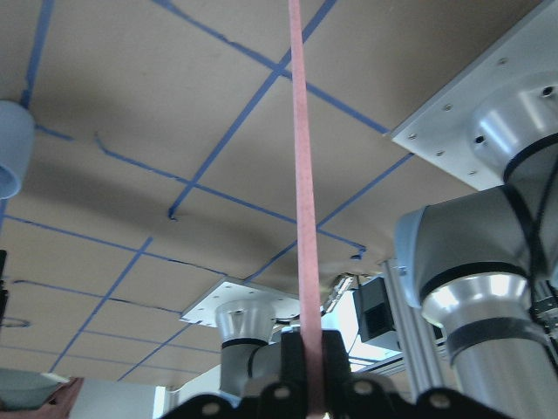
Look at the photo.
Q: How far back is the point at <63, 394> relative to the point at <64, 155>, as seen by the camera?
A: 161.8 centimetres.
Q: Which of the two, the point at <58, 296> or the point at <419, 337>, is further from the camera?
A: The point at <58, 296>.
Q: From where the camera stands, is the point at <164, 172> or the point at <495, 265> closer?
A: The point at <495, 265>.
Q: Straight-line distance, the point at <63, 394> to the point at <228, 54>?
A: 237.6 centimetres.
Q: For this image, determine the depth of the point at <228, 54>.
A: 46.3 centimetres.
Q: How far from the point at <495, 265> is the point at <419, 337>?
A: 29.2 centimetres.
